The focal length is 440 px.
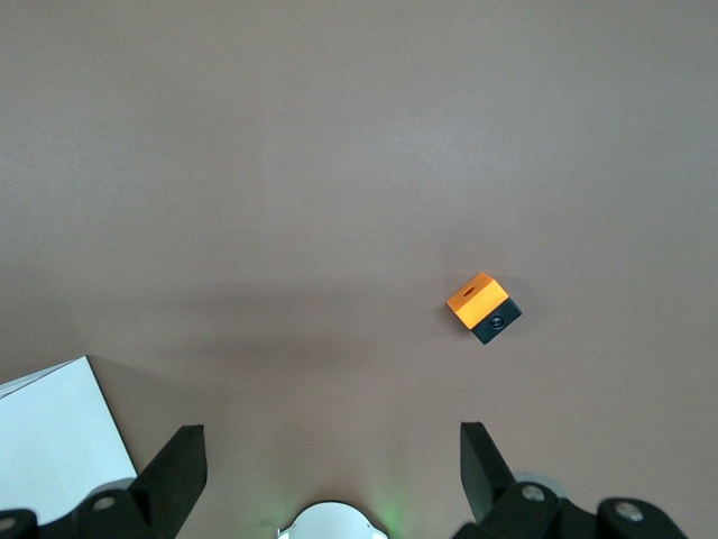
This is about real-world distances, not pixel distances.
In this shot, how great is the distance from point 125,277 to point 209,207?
0.18 metres

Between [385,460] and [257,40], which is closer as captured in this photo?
[257,40]

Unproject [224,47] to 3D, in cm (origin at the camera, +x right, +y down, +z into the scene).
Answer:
(-19.8, -32.4, 62.5)

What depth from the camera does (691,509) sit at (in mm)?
712

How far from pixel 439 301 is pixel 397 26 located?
1.330ft

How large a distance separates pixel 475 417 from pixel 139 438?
553 millimetres

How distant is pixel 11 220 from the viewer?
26.26 inches

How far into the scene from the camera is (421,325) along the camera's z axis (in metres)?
0.68

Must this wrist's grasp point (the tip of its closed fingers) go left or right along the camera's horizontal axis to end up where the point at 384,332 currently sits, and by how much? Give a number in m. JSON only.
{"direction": "right", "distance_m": 0.046}

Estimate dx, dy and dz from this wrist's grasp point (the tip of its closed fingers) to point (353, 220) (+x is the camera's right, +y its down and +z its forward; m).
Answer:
(-0.001, -0.136, 0.493)

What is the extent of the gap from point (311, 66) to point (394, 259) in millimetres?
307

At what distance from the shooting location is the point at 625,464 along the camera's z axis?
0.70 metres

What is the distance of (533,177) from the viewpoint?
2.104 ft

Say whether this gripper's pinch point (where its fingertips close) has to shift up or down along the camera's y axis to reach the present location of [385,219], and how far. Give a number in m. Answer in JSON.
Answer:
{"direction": "up", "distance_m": 0.138}

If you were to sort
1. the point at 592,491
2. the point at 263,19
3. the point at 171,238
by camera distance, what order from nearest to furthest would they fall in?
the point at 263,19
the point at 171,238
the point at 592,491

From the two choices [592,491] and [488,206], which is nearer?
[488,206]

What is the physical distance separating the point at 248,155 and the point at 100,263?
0.29 meters

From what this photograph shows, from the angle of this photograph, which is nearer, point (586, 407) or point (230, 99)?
point (230, 99)

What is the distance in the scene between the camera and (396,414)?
0.70 meters

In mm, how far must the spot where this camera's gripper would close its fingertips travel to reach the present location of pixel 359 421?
570

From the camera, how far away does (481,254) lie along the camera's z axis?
0.66 metres

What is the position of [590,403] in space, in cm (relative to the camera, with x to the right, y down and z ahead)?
(36.7, 21.2, 69.0)

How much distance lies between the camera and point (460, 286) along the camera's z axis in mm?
667

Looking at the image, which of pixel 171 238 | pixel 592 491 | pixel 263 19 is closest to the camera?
pixel 263 19

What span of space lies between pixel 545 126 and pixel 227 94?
1.537ft

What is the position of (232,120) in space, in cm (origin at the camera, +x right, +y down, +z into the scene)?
(-19.0, -22.2, 63.9)

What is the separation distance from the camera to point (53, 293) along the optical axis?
2.238ft
